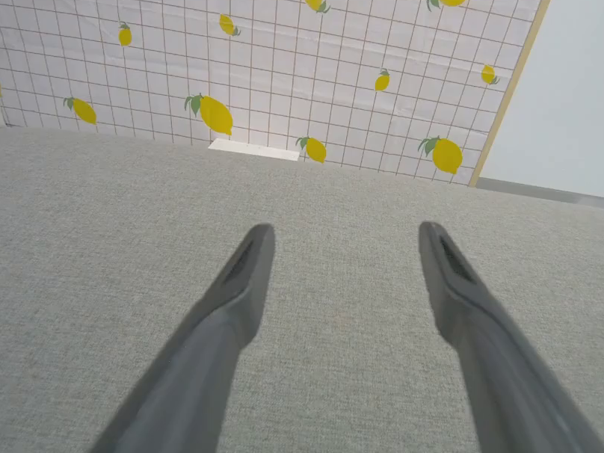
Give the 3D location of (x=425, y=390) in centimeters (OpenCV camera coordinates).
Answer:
(7.2, 9.5, 21.2)

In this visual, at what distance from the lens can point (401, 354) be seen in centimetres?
23.0

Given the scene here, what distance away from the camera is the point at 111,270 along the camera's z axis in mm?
264

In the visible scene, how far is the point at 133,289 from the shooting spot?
9.86 inches

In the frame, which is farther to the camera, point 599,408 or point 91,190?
point 91,190

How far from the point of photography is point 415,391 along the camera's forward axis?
0.694 ft

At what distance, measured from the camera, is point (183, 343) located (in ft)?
0.243

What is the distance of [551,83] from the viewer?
0.919 m

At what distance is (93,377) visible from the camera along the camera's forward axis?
201 mm

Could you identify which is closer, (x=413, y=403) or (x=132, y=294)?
(x=413, y=403)

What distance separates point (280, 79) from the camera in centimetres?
82.1

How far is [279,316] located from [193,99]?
0.762 meters

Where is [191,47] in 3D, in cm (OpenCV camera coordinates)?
(-24.1, -39.3, 80.6)

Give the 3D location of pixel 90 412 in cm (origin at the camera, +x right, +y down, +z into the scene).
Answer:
(-10.2, 9.0, 18.8)

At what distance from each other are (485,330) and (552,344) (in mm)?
232

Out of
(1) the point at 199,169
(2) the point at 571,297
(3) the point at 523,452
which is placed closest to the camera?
(3) the point at 523,452

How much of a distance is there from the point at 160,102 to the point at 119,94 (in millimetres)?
97

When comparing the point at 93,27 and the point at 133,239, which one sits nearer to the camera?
the point at 133,239

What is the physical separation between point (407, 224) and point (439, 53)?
0.569 m

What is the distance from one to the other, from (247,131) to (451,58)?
496 millimetres

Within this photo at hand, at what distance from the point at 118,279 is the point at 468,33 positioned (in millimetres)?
784

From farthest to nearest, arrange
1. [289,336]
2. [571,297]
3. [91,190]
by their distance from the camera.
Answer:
[91,190], [571,297], [289,336]

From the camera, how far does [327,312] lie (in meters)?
0.251
